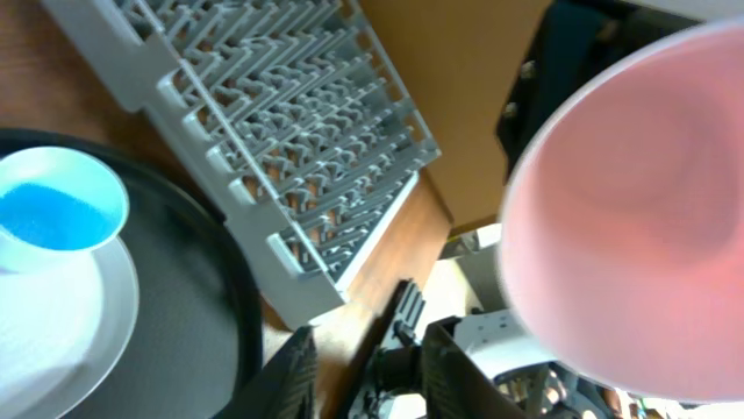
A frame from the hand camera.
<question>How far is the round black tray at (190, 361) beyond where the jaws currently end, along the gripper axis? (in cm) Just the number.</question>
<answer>19.2</answer>
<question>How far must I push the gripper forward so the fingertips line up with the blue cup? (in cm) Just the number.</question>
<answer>19.4</answer>
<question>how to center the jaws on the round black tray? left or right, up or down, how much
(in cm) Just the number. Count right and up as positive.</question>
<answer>[-17.7, -22.1]</answer>
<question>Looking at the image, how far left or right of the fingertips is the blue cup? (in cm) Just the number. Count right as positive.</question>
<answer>-23.8</answer>
